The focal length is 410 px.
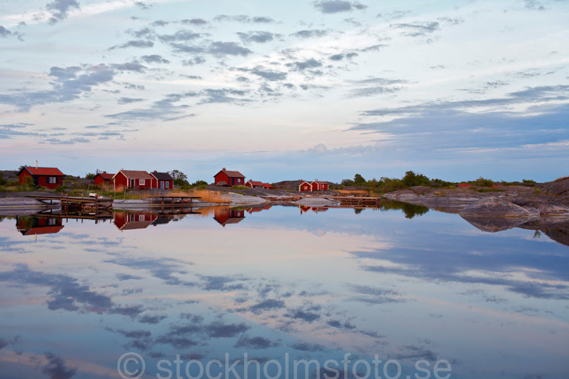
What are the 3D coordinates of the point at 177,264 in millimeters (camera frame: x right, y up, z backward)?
(-4469, -3108, -16883)

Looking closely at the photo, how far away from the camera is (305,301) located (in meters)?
11.5

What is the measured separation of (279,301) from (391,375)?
4.66 meters

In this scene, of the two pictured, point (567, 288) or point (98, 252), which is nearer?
point (567, 288)

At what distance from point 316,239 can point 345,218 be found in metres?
16.7

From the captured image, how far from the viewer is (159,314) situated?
34.1 ft

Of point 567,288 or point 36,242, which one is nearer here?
point 567,288

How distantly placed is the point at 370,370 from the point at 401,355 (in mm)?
929

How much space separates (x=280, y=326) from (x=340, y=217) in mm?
33726

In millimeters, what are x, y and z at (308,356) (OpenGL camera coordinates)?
(479, -3310, -8032)

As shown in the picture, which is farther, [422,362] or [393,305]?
[393,305]

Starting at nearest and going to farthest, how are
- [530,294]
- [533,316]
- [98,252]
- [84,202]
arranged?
[533,316]
[530,294]
[98,252]
[84,202]

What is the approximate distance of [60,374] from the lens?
287 inches

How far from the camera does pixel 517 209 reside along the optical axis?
131 feet

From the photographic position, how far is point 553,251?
20.6 metres

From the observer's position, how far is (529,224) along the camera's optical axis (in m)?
33.7

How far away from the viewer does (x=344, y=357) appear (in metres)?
8.01

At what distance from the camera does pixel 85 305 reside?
1107 cm

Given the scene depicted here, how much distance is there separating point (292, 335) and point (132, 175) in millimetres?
69047

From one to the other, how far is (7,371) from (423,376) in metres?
7.55

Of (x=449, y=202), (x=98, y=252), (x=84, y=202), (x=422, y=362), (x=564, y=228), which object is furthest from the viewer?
(x=449, y=202)

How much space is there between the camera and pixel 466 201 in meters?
67.5

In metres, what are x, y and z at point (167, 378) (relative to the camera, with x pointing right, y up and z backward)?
(-2.09, -3.36, -7.23)
